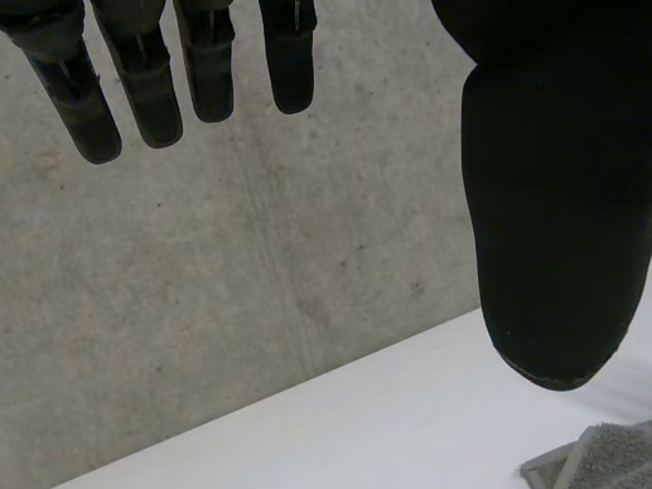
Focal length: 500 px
What's the range from the camera to the spot at pixel column 265, row 221? A rough figure will do.
0.73 meters
Give me the range from the camera to the spot at pixel column 309, row 441. A rough figure will do.
0.57 meters
Which has the larger depth value, the spot at pixel column 251, row 468 or the spot at pixel column 139, row 183?
the spot at pixel column 139, row 183
How much distance separates the camera from the spot at pixel column 122, row 208? A rough figure will do.
0.66 meters
